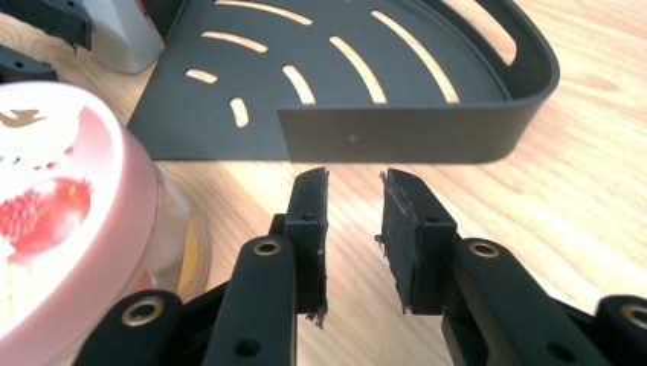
Pixel (x=153, y=194) has a depth from the camera of 0.106 metres.
Pixel (x=307, y=339) has a depth from the camera of 0.132 metres.
From the viewpoint of this photo, pixel (x=591, y=258) is 0.139 metres away.
Pixel (x=60, y=299) sits 0.077 metres from the camera.
